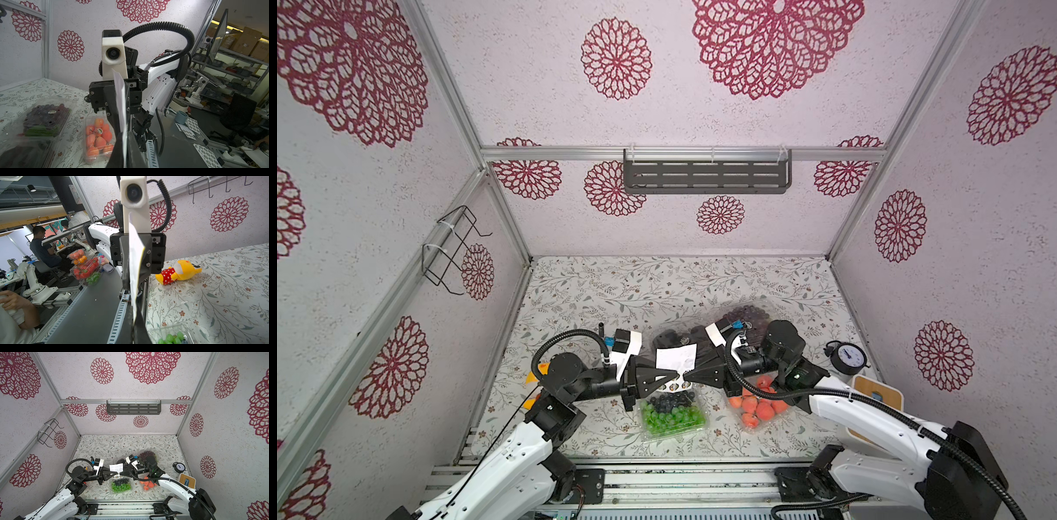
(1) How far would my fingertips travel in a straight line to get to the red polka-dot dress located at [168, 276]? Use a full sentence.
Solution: The gap from the gripper tips to the red polka-dot dress located at [168, 276] is around 0.392 metres.
